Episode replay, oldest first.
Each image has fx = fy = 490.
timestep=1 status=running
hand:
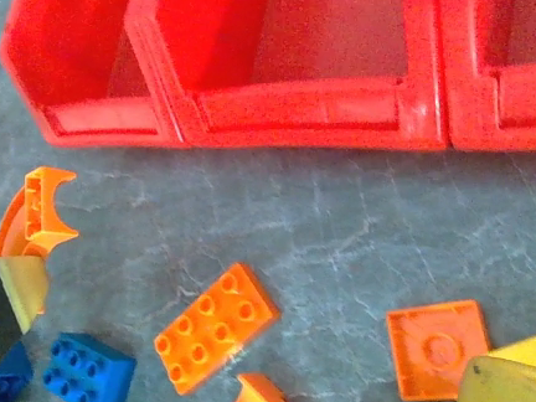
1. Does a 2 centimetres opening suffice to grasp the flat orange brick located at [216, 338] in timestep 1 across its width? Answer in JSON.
{"answer": false}
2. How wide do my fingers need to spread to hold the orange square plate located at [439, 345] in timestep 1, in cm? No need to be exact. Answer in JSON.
{"answer_cm": 3}
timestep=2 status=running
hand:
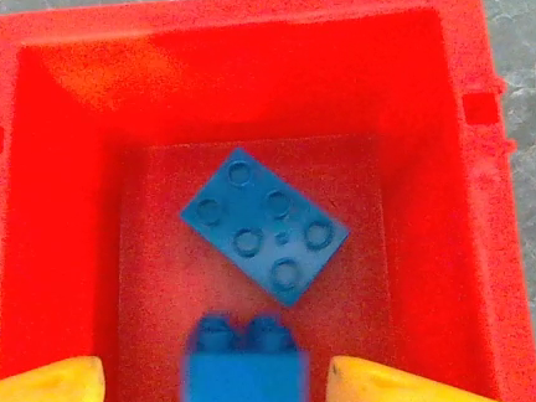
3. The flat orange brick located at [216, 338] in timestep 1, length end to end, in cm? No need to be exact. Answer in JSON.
{"answer_cm": 6}
